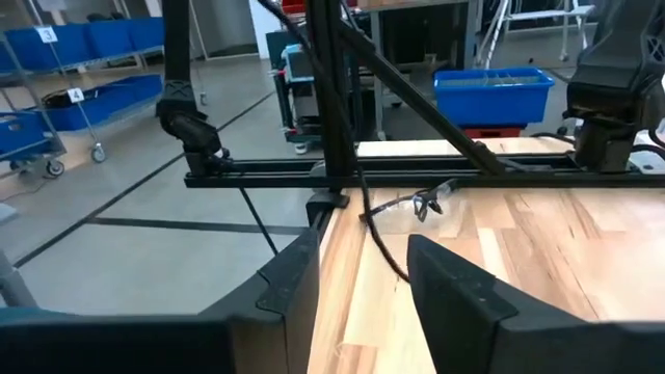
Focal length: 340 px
Operator: Is the black matt metal frame rail at pixel (417, 165) still farther away than 0.26 meters along the line the tool tip is pointing?
A) No B) Yes
Robot: B) Yes
Operator: Relative to the gripper, how far over to the left or right is the black matt metal frame rail at pixel (417, 165)?
A) 0.120 meters to the right B) 0.120 meters to the left
Robot: A) 0.120 meters to the right
